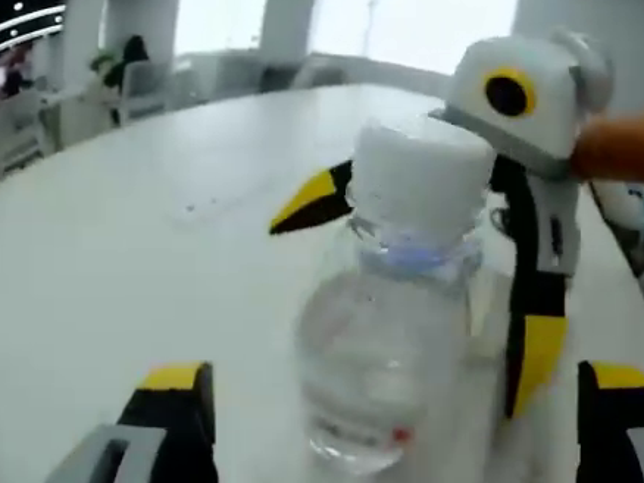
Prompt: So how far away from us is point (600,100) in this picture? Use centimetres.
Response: 9.9 centimetres.

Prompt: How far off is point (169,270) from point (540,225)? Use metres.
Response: 0.301 metres.

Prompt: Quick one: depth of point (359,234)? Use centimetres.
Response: 7.1 centimetres.

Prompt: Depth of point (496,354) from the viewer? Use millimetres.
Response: 214 millimetres.

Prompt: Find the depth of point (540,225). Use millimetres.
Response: 125 millimetres.

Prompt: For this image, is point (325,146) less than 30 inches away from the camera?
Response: Yes.

